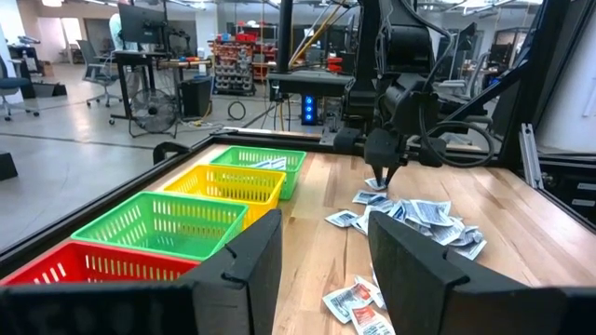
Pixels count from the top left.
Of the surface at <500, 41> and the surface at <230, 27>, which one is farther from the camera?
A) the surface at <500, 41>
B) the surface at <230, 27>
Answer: B) the surface at <230, 27>
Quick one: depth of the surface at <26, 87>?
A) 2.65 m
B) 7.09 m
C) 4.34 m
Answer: C) 4.34 m
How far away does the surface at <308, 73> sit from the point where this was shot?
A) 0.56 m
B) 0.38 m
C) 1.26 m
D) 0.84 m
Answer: C) 1.26 m
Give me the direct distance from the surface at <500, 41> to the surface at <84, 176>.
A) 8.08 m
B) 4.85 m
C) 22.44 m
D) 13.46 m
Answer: B) 4.85 m
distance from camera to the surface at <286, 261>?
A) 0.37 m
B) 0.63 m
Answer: A) 0.37 m
